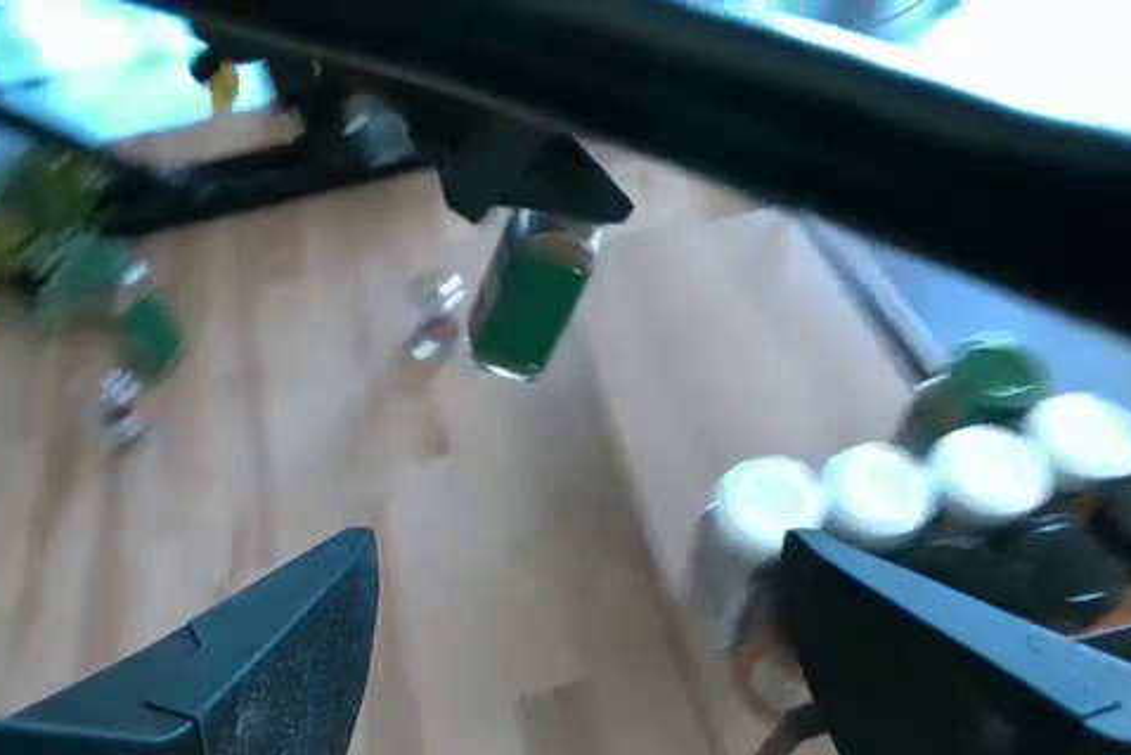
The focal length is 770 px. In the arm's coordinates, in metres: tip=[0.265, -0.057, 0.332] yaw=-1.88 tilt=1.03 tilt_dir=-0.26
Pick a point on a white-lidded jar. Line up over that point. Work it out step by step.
White-lidded jar: pixel (1094, 439)
Spot straight below the gripper: below the picture
Error right in the picture ≈ 0.230 m
Error up in the picture ≈ 0.149 m
Picture right, in the arm's axes = (cos(yaw), sin(yaw)) = (cos(-1.88), sin(-1.88)) = (-0.304, -0.953)
Picture up, in the arm's axes = (-sin(yaw), cos(yaw)) = (0.953, -0.304)
Move = error right × picture right + error up × picture up = 0.230 × (-0.304, -0.953) + 0.149 × (0.953, -0.304) = (0.072, -0.264) m
New position = tip + move = (0.265, -0.057) + (0.072, -0.264) = (0.337, -0.321) m
Distance to move = √(0.072² + (-0.264)²) = 0.274 m
Lined up to begin with (within 0.02 m)? 0.274 ≥ 0.02, so no
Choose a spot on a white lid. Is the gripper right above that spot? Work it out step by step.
White lid: pixel (879, 486)
Spot straight below the gripper: below the picture
Error right in the picture ≈ 0.132 m
Error up in the picture ≈ 0.130 m
Picture right, in the arm's axes = (cos(yaw), sin(yaw)) = (cos(-1.88), sin(-1.88)) = (-0.304, -0.953)
Picture up, in the arm's axes = (-sin(yaw), cos(yaw)) = (0.953, -0.304)
Move = error right × picture right + error up × picture up = 0.132 × (-0.304, -0.953) + 0.130 × (0.953, -0.304) = (0.084, -0.165) m
New position = tip + move = (0.265, -0.057) + (0.084, -0.165) = (0.349, -0.222) m
Distance to move = √(0.084² + (-0.165)²) = 0.185 m
Lined up (within 0.02 m)? 0.185 ≥ 0.02, so no
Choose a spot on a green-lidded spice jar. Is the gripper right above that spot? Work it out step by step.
Green-lidded spice jar: pixel (987, 386)
Spot straight below the gripper: below the picture
Error right in the picture ≈ 0.196 m
Error up in the picture ≈ 0.181 m
Picture right, in the arm's axes = (cos(yaw), sin(yaw)) = (cos(-1.88), sin(-1.88)) = (-0.304, -0.953)
Picture up, in the arm's axes = (-sin(yaw), cos(yaw)) = (0.953, -0.304)
Move = error right × picture right + error up × picture up = 0.196 × (-0.304, -0.953) + 0.181 × (0.953, -0.304) = (0.113, -0.242) m
New position = tip + move = (0.265, -0.057) + (0.113, -0.242) = (0.378, -0.299) m
Distance to move = √(0.113² + (-0.242)²) = 0.267 m
Lined up (within 0.02 m)? 0.267 ≥ 0.02, so no
